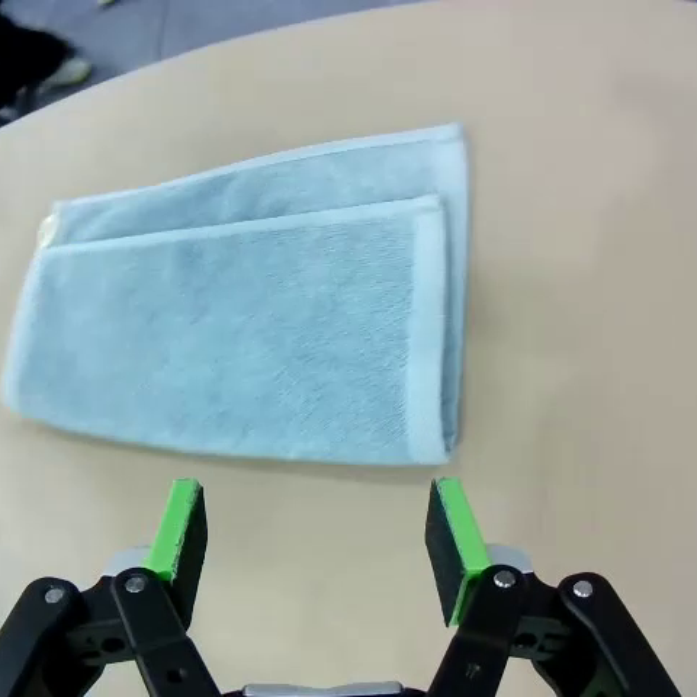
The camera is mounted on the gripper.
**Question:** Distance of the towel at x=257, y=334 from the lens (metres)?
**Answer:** 0.316 metres

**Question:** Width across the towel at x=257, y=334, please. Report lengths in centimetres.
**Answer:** 18.8 centimetres

